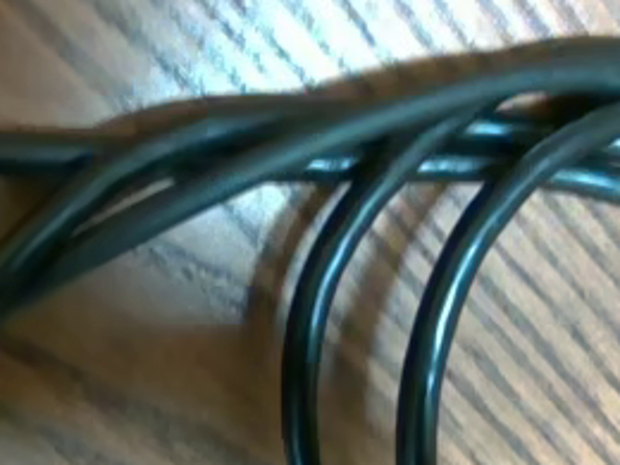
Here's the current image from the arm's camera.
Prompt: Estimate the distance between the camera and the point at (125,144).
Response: 8.7 centimeters

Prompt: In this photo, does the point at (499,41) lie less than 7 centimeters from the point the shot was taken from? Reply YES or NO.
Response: NO

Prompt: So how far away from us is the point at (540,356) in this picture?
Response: 11.5 centimeters

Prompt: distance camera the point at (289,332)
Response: 9.8 centimeters

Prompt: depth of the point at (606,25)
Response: 10.8 centimeters

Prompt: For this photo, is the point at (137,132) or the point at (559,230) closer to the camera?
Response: The point at (137,132)

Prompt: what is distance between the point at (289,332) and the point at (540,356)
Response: 4.0 centimeters

